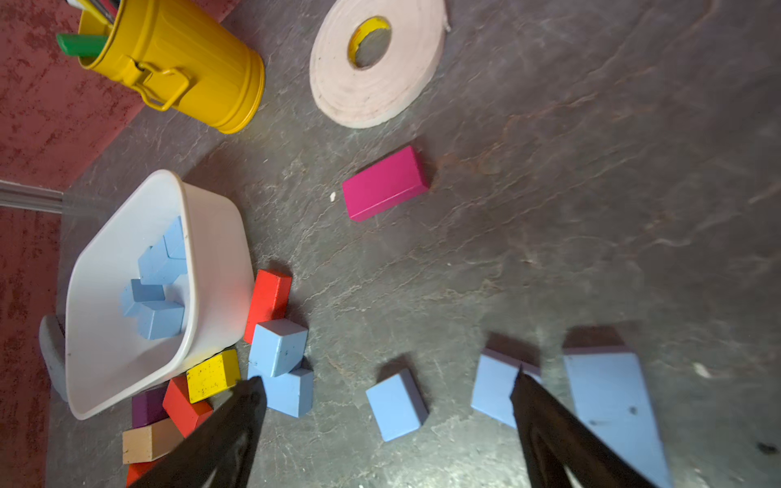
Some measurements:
(1) Tell me the width of the small blue block in the real world. Reply in plain English.
Solution: Best guess: 3.3cm.
(2) Report the depth value at the small blue block. Reply in plain English.
Solution: Roughly 17.1cm from the viewpoint.
